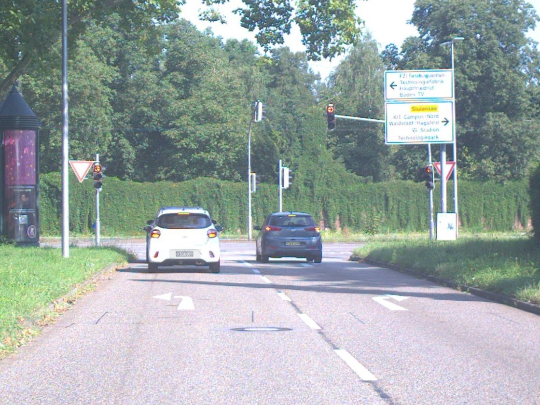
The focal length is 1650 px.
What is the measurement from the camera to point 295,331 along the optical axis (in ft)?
64.8

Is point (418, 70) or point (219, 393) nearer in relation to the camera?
point (219, 393)

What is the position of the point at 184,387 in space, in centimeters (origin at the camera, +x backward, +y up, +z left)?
(-1362, -152, 71)

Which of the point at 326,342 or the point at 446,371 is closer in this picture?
the point at 446,371

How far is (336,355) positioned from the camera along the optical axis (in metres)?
16.6

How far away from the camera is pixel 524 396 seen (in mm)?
13484

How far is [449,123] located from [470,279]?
2151 centimetres

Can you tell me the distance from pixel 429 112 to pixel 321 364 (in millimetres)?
38203

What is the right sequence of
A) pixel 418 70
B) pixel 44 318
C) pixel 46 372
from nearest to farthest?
1. pixel 46 372
2. pixel 44 318
3. pixel 418 70

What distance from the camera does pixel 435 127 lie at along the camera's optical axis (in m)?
53.4

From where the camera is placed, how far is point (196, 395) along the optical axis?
12915 mm

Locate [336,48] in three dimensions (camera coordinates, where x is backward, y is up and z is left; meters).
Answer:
(-44.50, 4.11, -1.77)

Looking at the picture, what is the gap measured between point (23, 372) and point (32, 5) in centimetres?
2743

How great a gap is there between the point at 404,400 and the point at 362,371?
2.18 m

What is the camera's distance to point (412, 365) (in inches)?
616

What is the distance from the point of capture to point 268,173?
258 feet

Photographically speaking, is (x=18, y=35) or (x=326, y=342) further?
(x=18, y=35)

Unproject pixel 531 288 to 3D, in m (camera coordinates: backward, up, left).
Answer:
(-26.60, -1.37, -4.17)

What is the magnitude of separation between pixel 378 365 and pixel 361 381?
1383mm

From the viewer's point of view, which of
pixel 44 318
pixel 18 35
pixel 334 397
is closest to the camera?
pixel 334 397

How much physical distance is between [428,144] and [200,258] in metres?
17.3

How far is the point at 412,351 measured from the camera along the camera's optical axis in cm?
1744

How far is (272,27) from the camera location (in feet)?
153
